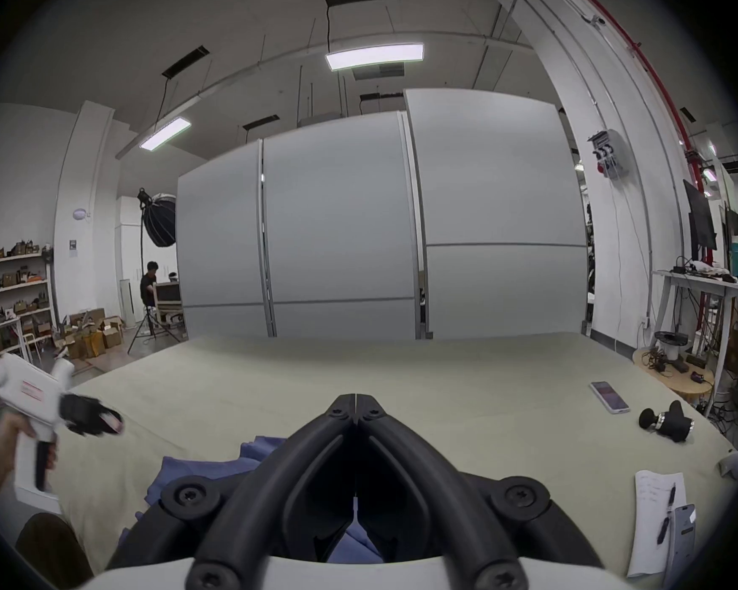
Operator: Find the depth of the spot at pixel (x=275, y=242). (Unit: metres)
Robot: About 1.49m.
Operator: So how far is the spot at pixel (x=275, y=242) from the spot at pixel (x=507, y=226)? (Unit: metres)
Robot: About 1.47m.
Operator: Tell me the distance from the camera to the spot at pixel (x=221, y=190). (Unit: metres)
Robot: About 1.50m.
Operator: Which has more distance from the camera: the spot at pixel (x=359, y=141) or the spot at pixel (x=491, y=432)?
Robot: The spot at pixel (x=359, y=141).
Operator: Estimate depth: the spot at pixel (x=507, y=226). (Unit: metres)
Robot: About 1.26m.
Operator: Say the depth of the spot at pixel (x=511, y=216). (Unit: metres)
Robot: About 1.25m.
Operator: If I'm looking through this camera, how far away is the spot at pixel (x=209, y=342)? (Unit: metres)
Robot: About 1.05m.
